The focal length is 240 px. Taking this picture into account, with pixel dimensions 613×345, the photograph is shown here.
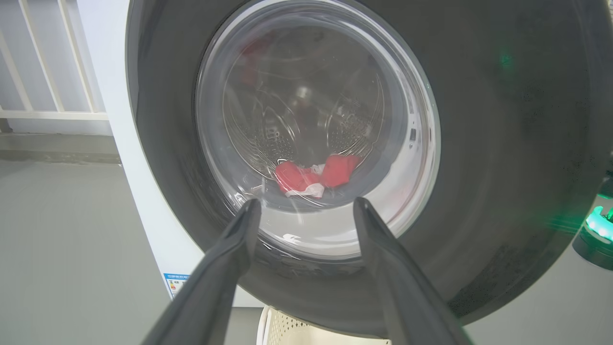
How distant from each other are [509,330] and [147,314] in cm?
79.4

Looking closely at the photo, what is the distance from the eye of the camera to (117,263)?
609 mm

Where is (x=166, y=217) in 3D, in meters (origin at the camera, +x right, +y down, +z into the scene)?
(-0.234, 0.082, 0.384)

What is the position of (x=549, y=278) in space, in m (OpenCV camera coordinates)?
(0.652, 0.296, 0.594)

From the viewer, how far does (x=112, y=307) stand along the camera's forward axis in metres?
0.509

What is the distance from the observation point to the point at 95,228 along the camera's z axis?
2.327ft

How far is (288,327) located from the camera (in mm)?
469

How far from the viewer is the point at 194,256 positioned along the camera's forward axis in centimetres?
43.5

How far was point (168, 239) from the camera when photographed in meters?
0.412

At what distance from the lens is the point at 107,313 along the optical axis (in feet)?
1.629

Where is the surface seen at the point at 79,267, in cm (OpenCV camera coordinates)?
(-60.7, 26.4, 59.0)

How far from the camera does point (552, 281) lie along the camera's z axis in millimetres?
584

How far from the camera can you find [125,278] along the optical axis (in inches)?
22.50
